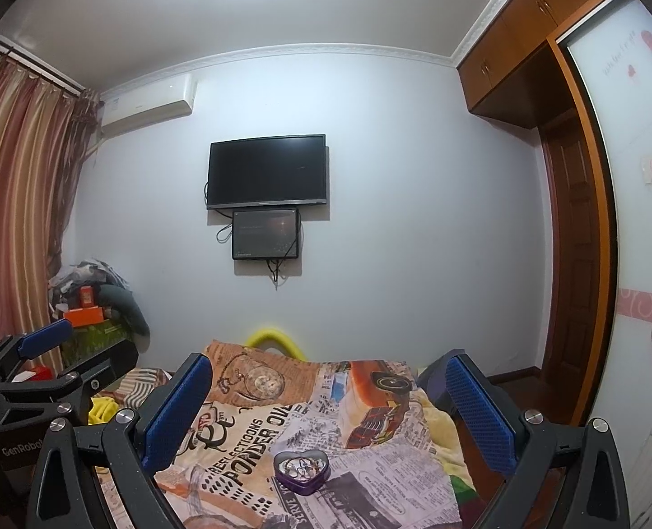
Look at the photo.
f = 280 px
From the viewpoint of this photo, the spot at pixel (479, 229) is 167cm away.
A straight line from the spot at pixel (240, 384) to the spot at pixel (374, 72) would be 203cm long.
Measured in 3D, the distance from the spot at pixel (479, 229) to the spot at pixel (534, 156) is 92cm.
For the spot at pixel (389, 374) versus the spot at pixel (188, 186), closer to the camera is the spot at pixel (389, 374).
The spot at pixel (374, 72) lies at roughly 163cm from the camera.
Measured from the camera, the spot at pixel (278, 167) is 156cm away.
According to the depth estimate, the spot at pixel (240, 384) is 77cm from the camera.
